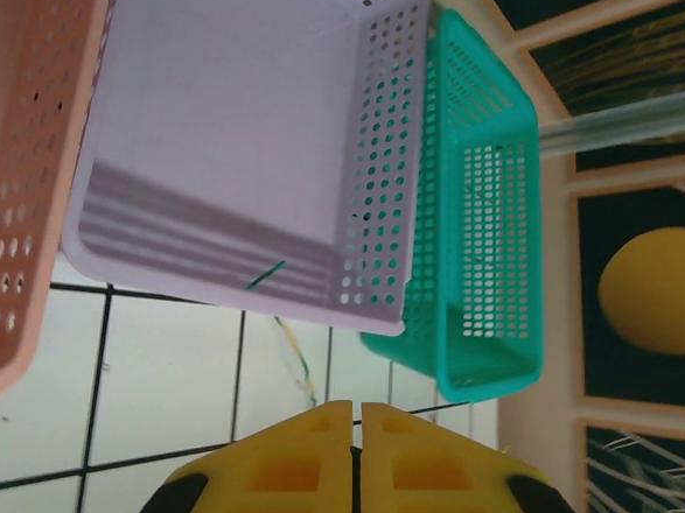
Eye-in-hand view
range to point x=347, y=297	40.2 centimeters
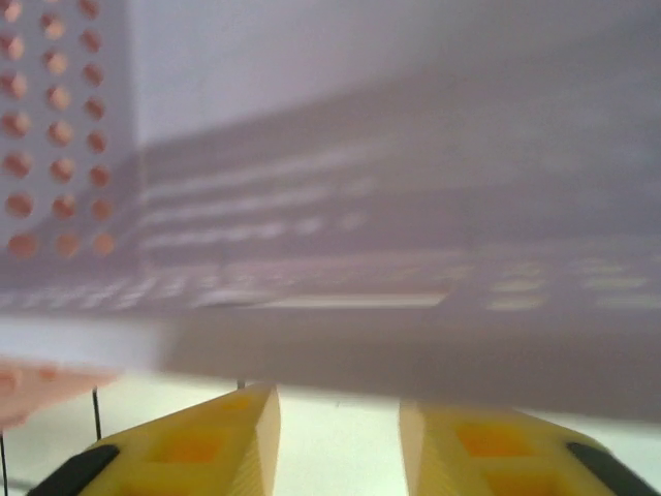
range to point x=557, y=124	11.6 centimeters
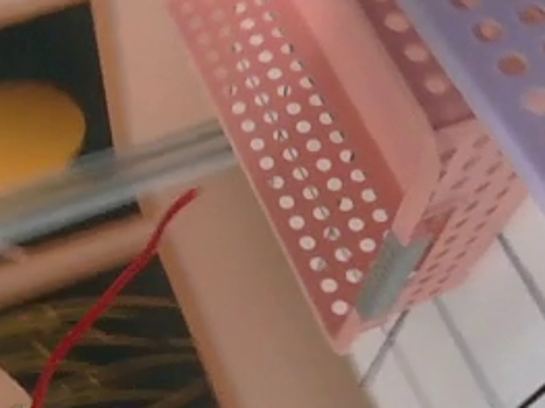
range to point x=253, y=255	84.0 centimeters
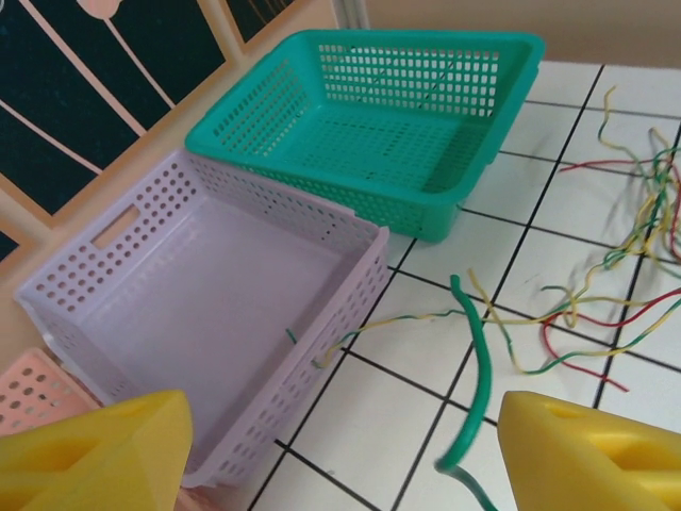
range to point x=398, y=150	54.5 centimeters
